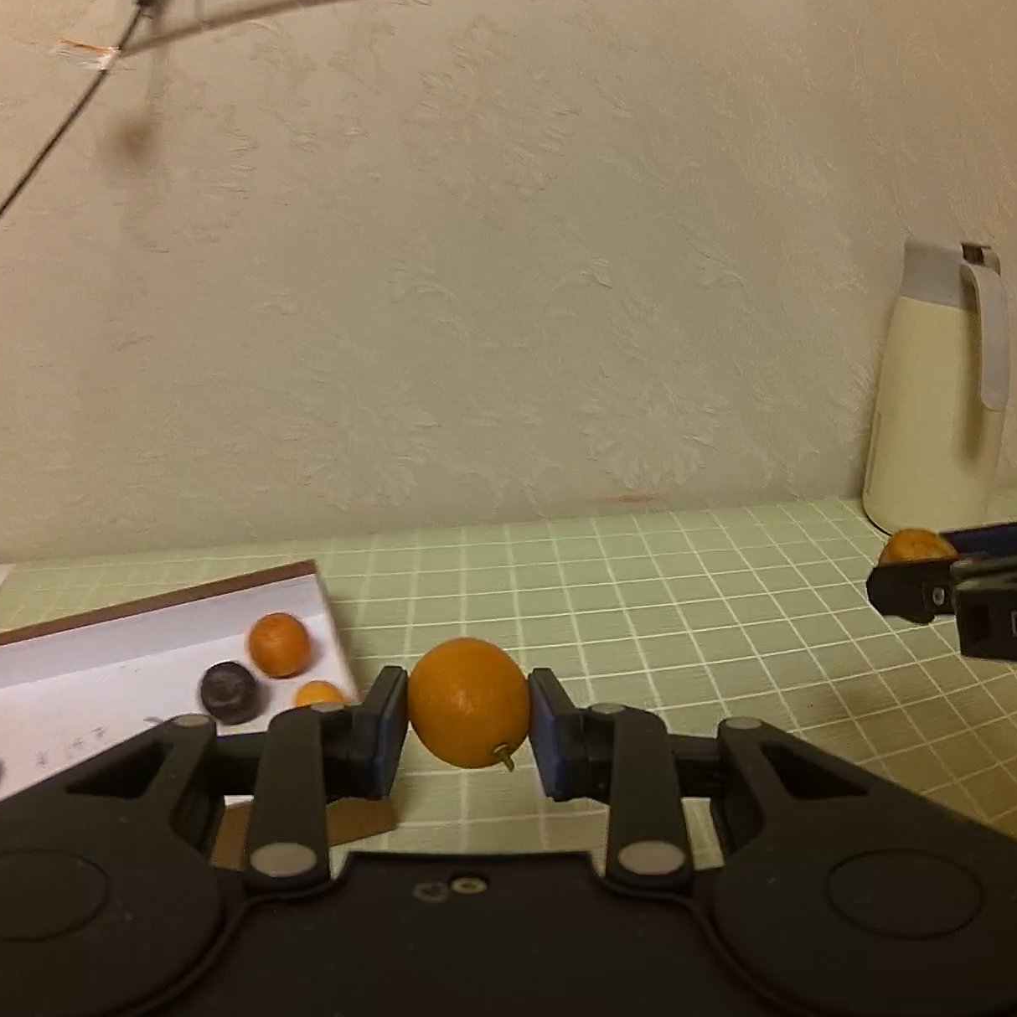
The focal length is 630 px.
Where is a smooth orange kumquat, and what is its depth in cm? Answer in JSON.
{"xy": [471, 703], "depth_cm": 13.7}
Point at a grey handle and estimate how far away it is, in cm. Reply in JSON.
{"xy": [993, 342], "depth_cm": 33.0}
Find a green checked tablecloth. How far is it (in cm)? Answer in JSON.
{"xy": [653, 601], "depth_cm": 43.8}
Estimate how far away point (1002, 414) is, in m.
0.391
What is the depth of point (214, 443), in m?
0.546
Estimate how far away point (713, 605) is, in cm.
42.6
